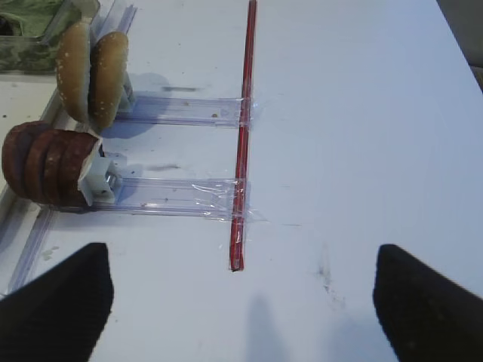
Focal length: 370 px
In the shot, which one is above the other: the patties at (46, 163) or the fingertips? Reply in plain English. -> In the shot, the patties at (46, 163) is above the fingertips.
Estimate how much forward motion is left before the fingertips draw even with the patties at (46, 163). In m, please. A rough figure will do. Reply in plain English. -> About 0.17 m.
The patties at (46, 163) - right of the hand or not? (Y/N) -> N
